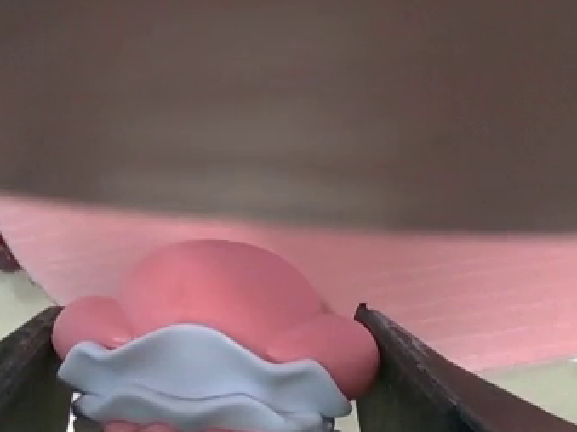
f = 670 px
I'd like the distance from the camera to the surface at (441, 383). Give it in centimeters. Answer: 9.8 cm
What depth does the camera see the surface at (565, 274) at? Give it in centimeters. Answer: 17.0 cm
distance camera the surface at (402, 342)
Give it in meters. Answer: 0.118 m
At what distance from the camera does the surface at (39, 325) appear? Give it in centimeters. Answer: 12.2 cm
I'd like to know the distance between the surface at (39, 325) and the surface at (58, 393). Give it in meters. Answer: 0.014 m
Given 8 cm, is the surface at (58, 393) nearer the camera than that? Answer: No
